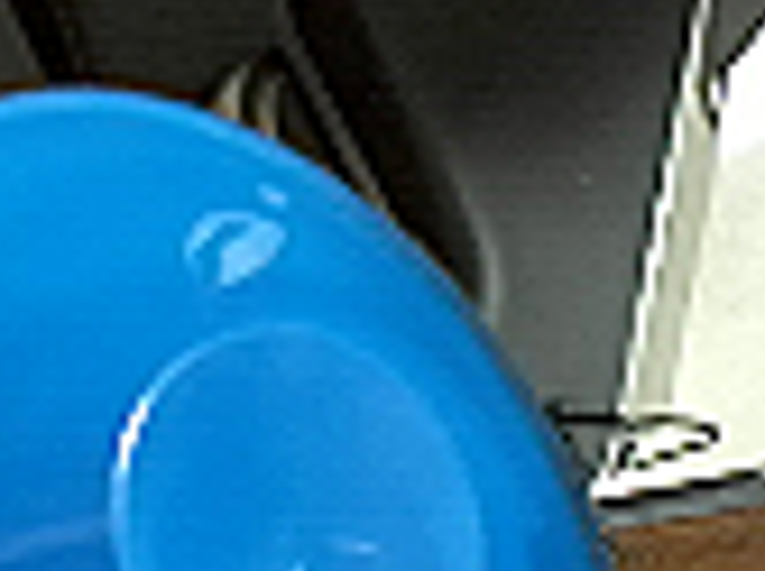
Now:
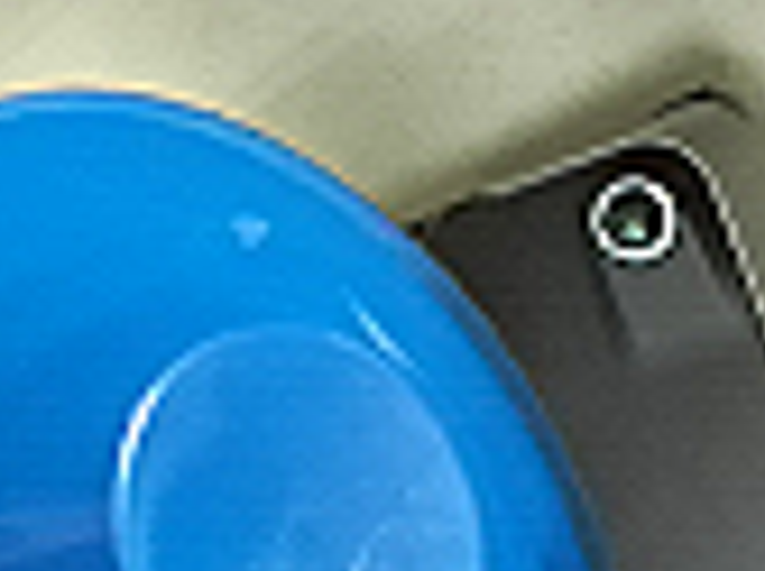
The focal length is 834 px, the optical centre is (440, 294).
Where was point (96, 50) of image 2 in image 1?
out of view
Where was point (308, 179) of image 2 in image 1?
moved
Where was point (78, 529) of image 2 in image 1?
moved
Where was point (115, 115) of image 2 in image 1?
moved
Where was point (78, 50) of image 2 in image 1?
out of view
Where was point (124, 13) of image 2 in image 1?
out of view
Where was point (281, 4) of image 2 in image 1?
out of view
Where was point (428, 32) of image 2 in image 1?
out of view
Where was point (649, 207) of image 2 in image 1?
out of view
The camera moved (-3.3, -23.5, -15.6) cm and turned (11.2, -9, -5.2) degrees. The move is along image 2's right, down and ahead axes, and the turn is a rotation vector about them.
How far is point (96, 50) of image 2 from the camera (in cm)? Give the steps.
Same point in image 1: out of view, so can't triangulate
Estimated depth ~ 117.5 cm
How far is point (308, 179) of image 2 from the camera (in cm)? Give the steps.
Same point in image 1: it moved, so can't triangulate
Estimated depth ~ 14.1 cm
